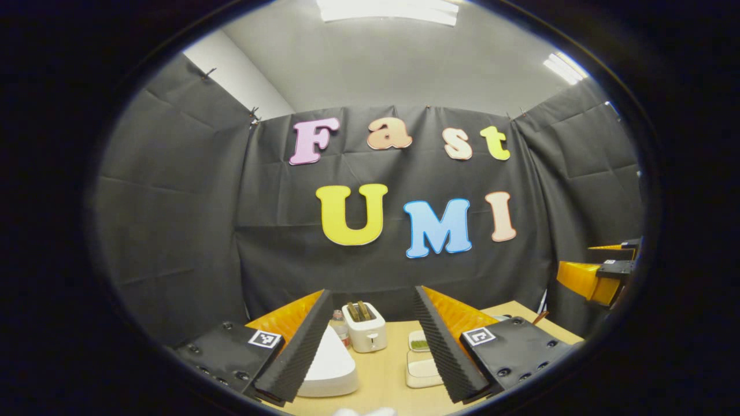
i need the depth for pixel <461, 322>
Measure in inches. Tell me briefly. Pixel <461, 322> appears at a camera distance of 3.2 in.
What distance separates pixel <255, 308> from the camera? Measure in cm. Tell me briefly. Along the camera's viewing axis, pixel <255, 308> is 85.2 cm out.
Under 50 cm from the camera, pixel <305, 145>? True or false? false
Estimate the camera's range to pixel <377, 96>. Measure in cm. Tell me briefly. Pixel <377, 96> is at a depth of 236.1 cm.
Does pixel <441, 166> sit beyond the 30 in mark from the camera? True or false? true
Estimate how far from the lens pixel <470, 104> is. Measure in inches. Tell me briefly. In this image, the depth of pixel <470, 104> is roughly 84.5 in.
